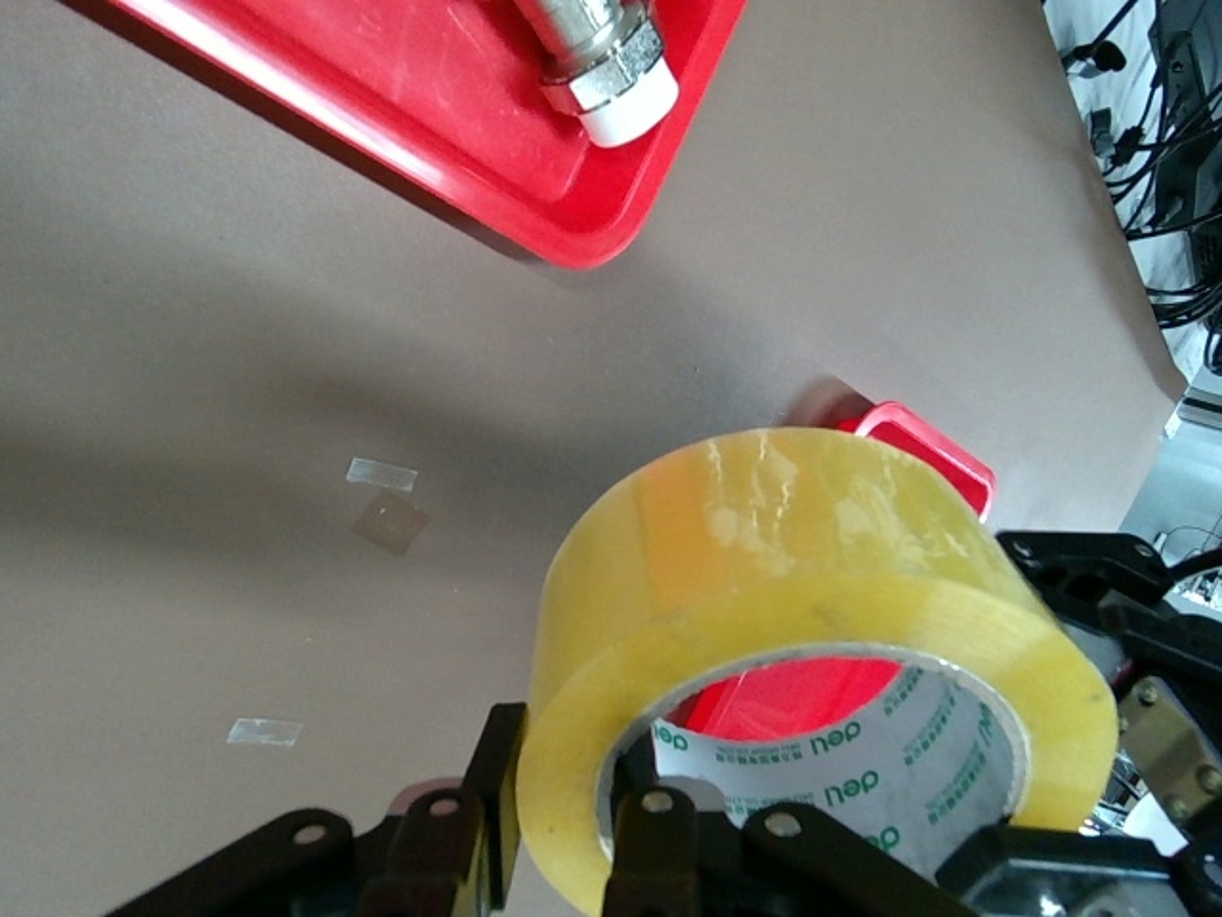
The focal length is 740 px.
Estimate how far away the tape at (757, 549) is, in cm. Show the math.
True size: about 8.7 cm
Opposite edges: (532, 696), (1043, 607)
Apparent size = sqrt((1043 - 532)^2 + (696 - 607)^2) = 519 px
Distance from the camera = focal length * true size / apparent size = 740 * 8.7 / 519 = 12.4 cm
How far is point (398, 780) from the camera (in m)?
0.40
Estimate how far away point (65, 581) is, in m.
0.27
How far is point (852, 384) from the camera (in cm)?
52.1
